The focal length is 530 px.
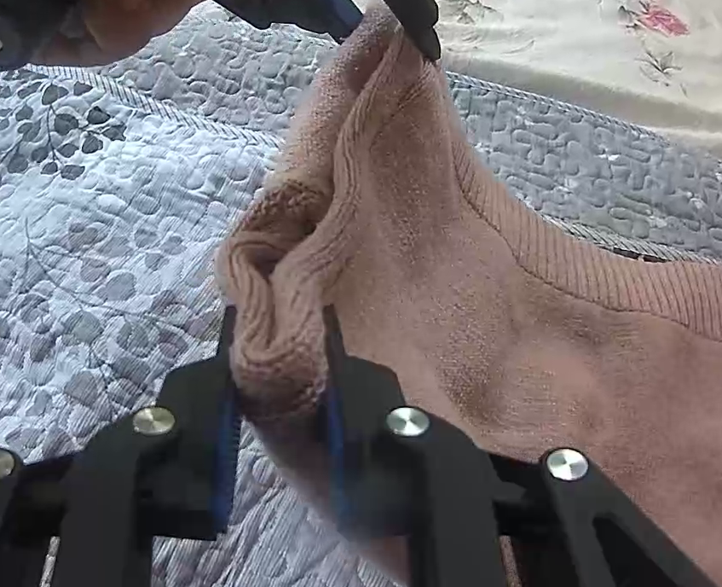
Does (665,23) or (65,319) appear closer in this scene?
(65,319)

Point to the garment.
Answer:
(573,345)

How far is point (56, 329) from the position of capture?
0.298m

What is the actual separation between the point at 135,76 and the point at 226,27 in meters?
0.124

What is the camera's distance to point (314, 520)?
26.1cm

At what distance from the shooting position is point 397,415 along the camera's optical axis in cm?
8.8

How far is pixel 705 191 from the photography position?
0.426 meters

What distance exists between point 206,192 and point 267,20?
19.8 cm

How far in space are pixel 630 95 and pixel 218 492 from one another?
1.887ft

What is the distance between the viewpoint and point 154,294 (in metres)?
0.329

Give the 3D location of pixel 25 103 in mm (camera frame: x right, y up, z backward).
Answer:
(-315, 170, -396)

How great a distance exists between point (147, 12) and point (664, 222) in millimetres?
451

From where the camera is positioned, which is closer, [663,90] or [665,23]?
[663,90]

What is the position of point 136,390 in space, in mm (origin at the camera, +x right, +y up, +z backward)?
(-130, -62, -288)

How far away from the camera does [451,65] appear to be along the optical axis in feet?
1.641

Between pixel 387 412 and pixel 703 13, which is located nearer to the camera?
pixel 387 412

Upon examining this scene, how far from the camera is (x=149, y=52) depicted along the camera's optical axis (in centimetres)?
45.1

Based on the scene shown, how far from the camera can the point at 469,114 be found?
19.12 inches
